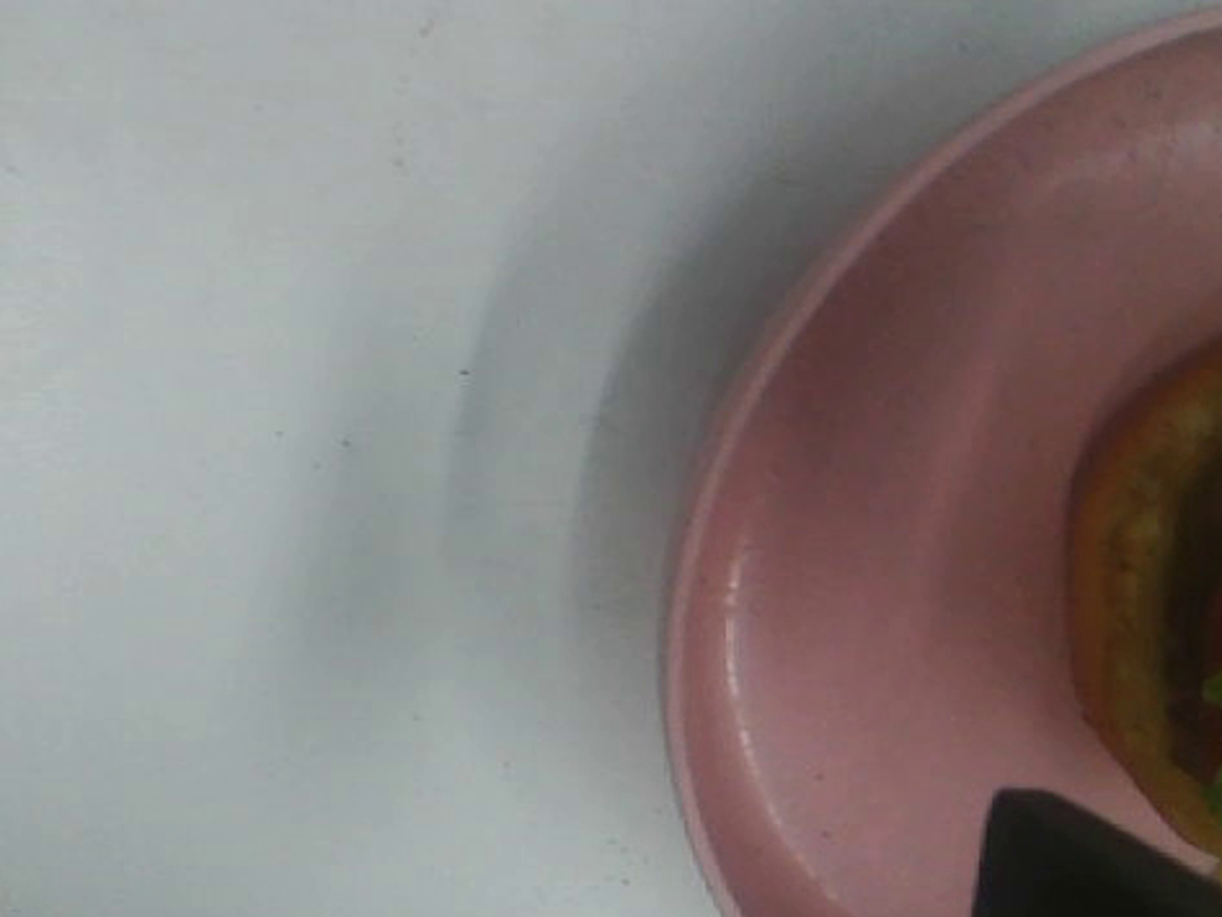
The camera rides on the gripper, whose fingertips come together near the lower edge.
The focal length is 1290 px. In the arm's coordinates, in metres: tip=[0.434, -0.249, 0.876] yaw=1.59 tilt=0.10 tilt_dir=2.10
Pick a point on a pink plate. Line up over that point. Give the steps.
Pink plate: pixel (869, 698)
Going straight down, the gripper lands at: (383, 540)
Offset right in the picture ≈ 0.092 m
Offset up in the picture ≈ -0.031 m
Picture right, in the arm's axes = (cos(yaw), sin(yaw)) = (cos(1.59), sin(1.59)) = (-0.019, 1.000)
Picture up, in the arm's axes = (-sin(yaw), cos(yaw)) = (-1.000, -0.019)
Move = offset right * picture right + offset up * picture up = 0.092 * (-0.019, 1.000) + (-0.031) * (-1.000, -0.019) = (0.029, 0.093) m
Goal = tip + move = (0.434, -0.249) + (0.029, 0.093) = (0.463, -0.156) m
Distance to move = sqrt(0.029^2 + 0.093^2) = 0.097 m
Lined up before the move (within 0.02 m)? 0.097 >= 0.02, so no
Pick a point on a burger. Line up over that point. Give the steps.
Burger: pixel (1176, 605)
Going straight down, the gripper lands at: (383, 540)
Offset right in the picture ≈ 0.141 m
Offset up in the picture ≈ -0.009 m
Picture right, in the arm's axes = (cos(yaw), sin(yaw)) = (cos(1.59), sin(1.59)) = (-0.019, 1.000)
Picture up, in the arm's axes = (-sin(yaw), cos(yaw)) = (-1.000, -0.019)
Move = offset right * picture right + offset up * picture up = 0.141 * (-0.019, 1.000) + (-0.009) * (-1.000, -0.019) = (0.006, 0.141) m
Goal = tip + move = (0.434, -0.249) + (0.006, 0.141) = (0.440, -0.108) m
Distance to move = sqrt(0.006^2 + 0.141^2) = 0.141 m
Lined up before the move (within 0.02 m)? 0.141 >= 0.02, so no
